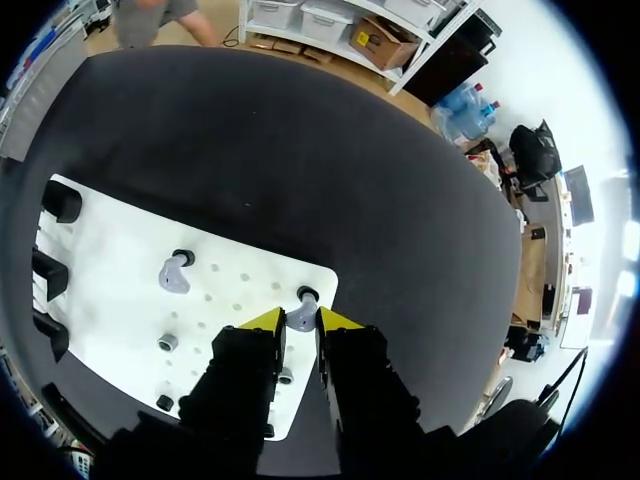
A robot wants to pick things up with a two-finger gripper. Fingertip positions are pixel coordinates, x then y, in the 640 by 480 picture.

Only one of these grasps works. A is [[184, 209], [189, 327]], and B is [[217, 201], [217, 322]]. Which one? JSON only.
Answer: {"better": "A", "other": "slips"}

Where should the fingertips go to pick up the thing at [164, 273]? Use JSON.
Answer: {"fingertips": [[158, 269], [214, 268]]}

